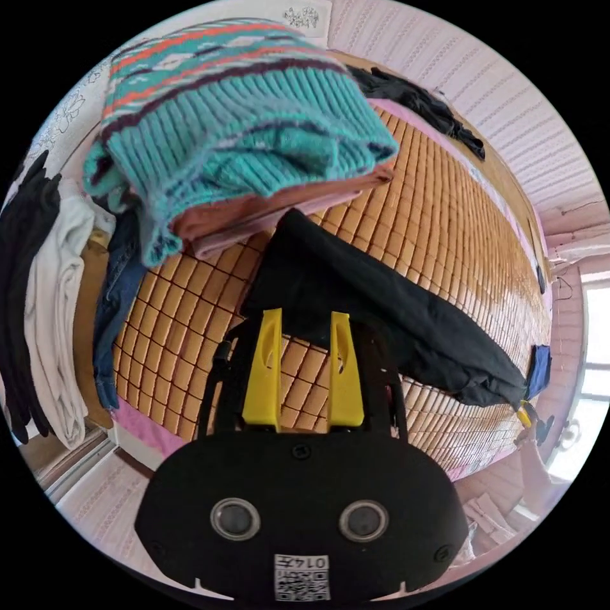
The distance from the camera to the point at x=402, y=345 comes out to twenty-three centimetres.
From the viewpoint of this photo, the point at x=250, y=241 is twenty-three centimetres away.
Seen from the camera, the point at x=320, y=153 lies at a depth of ten centimetres.
